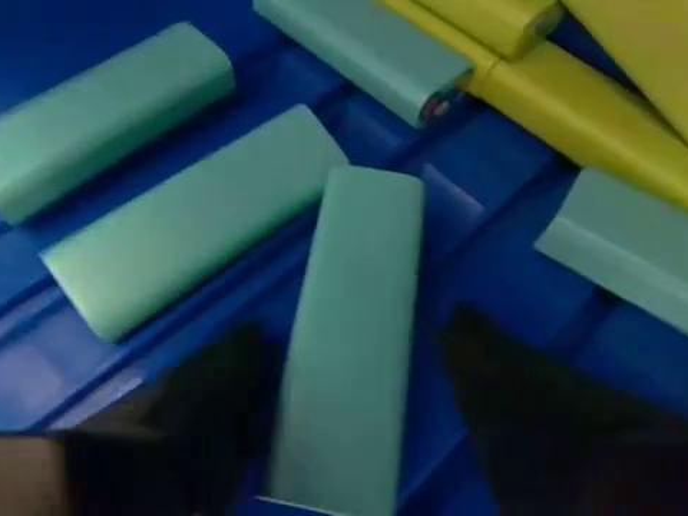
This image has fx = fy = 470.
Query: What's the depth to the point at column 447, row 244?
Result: Depth: 11.5 cm.
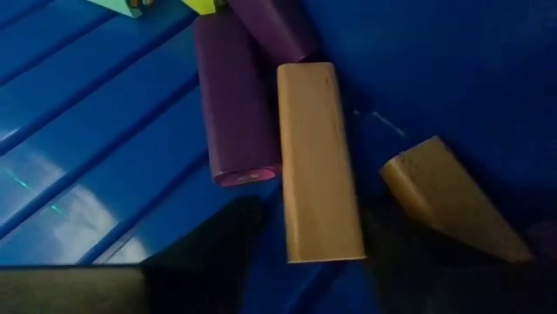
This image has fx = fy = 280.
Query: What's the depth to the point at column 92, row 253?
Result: Depth: 10.3 cm.
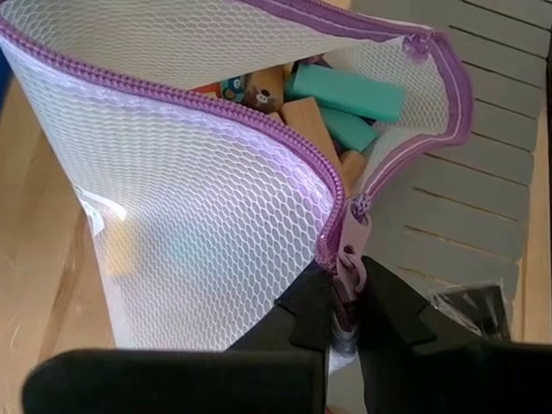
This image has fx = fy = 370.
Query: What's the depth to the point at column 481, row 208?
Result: Depth: 29.6 cm.
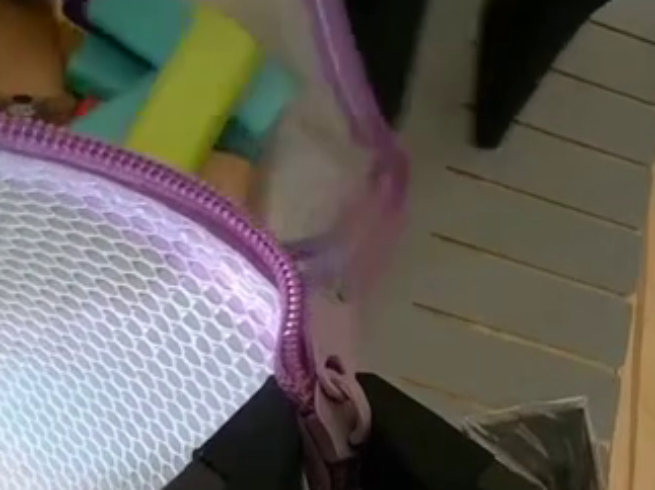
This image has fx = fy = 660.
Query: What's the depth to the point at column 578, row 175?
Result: Depth: 32.4 cm.
